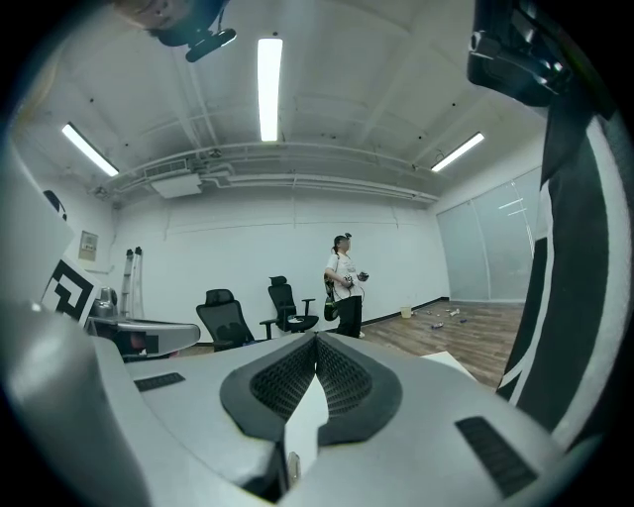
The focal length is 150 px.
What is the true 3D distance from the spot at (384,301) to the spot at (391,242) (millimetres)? About 1307 mm, straight-line.
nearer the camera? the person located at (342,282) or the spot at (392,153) The person located at (342,282) is closer to the camera.
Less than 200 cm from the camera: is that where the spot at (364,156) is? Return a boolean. false
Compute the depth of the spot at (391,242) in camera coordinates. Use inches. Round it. Its depth is about 123 in.
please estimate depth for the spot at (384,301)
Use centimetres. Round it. 287 cm.
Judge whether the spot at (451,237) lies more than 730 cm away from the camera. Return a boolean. false
